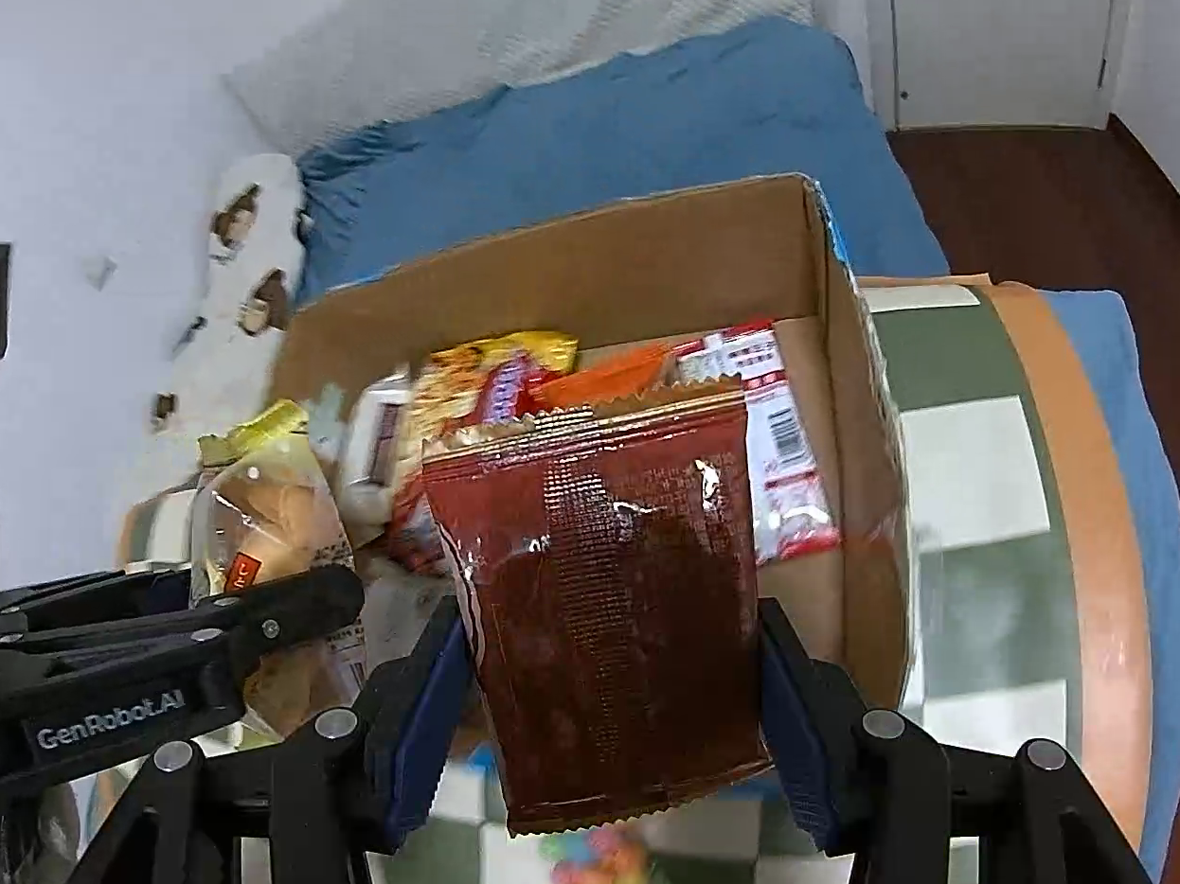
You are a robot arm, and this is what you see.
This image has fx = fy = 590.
how wide the dark red packet at x=598, y=536 is?
1) 5.4 centimetres
2) 3.6 centimetres
3) 11.6 centimetres
4) 7.9 centimetres
Answer:
1
closest to cam between the dark red packet at x=598, y=536 and the cardboard box?
1) the cardboard box
2) the dark red packet
Answer:
2
